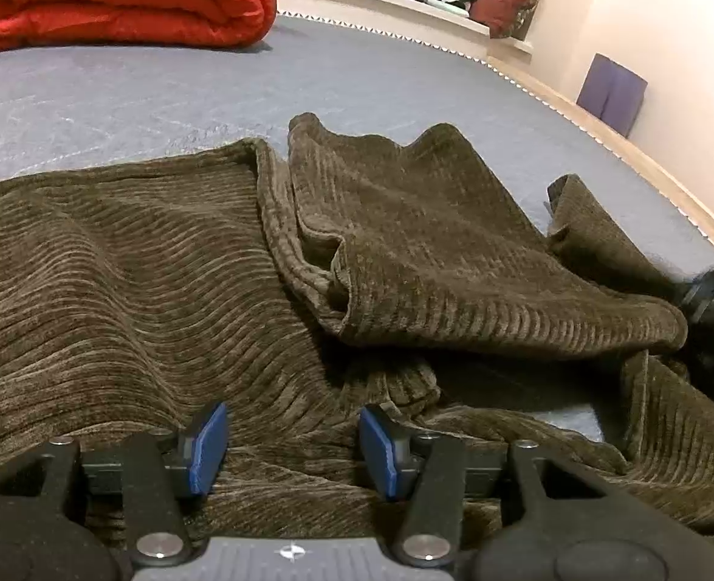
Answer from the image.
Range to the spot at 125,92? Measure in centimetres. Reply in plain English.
Estimated at 43.4 centimetres.
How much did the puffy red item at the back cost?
I can't tell its price from the photo.
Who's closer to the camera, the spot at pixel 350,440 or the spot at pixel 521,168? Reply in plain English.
Looks like the spot at pixel 350,440.
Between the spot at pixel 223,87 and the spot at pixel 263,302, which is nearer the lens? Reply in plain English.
Pretty sure it's the spot at pixel 263,302.
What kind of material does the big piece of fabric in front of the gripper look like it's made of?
Soft, ribbed fabric, like corduroy
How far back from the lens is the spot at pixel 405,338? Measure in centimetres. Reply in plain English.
The camera is 17.1 centimetres from the spot at pixel 405,338.
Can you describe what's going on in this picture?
A gripper with two blue-tipped fingers is positioned over a rumpled, dark brownish-green ribbed cloth lying on a grey-blue surface. A puffy red item sits at the back left, and a pale wall runs along the right side. Part of another dark object shows at the right edge, next to the cloth.
